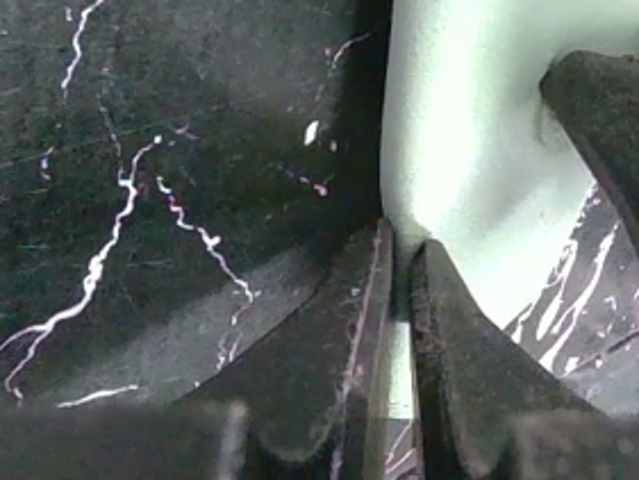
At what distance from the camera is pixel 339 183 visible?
0.152 m

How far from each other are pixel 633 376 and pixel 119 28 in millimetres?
295

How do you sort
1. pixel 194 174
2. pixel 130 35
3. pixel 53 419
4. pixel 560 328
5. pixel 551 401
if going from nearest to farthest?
1. pixel 53 419
2. pixel 551 401
3. pixel 130 35
4. pixel 194 174
5. pixel 560 328

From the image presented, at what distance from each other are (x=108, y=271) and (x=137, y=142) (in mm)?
21

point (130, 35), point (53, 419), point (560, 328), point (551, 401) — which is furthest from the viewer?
point (560, 328)

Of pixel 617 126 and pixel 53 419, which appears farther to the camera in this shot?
pixel 617 126

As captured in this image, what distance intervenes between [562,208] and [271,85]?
82 millimetres

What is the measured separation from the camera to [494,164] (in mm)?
153

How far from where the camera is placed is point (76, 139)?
0.371ft

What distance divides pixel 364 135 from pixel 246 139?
26mm

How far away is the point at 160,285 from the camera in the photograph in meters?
0.138

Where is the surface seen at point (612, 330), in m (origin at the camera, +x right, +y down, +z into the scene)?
(0.098, 0.031, 0.296)

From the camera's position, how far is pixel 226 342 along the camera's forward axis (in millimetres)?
158

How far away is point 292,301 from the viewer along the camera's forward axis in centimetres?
16.3

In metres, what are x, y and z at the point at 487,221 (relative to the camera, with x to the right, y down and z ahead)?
(0.031, -0.003, 0.162)

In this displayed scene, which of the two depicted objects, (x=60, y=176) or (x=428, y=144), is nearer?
(x=60, y=176)

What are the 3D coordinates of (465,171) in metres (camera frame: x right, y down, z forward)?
(0.024, -0.011, 0.148)

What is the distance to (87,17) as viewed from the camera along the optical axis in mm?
104

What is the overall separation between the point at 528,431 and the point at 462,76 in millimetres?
106

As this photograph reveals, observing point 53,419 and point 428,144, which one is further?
point 428,144

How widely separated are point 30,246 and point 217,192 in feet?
0.092

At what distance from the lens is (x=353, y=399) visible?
3.28 inches

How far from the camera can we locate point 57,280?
0.409 feet
